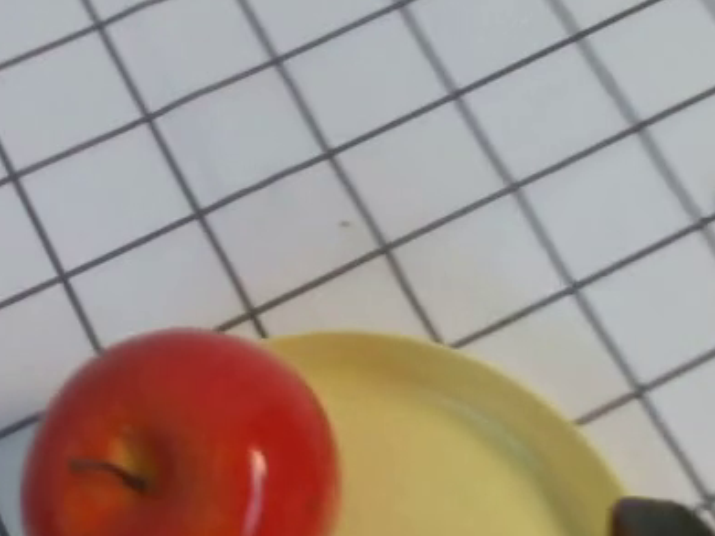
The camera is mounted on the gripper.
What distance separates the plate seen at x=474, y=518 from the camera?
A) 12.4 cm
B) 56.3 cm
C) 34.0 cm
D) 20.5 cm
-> C
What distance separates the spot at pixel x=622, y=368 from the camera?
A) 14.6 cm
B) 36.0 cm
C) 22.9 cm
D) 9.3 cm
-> B
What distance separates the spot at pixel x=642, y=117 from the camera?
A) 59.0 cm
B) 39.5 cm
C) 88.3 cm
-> B
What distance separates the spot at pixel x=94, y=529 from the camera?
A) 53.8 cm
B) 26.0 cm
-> B
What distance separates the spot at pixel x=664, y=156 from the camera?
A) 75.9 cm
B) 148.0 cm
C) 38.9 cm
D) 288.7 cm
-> C
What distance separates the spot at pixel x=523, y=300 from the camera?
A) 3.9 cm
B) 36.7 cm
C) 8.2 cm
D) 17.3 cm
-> B
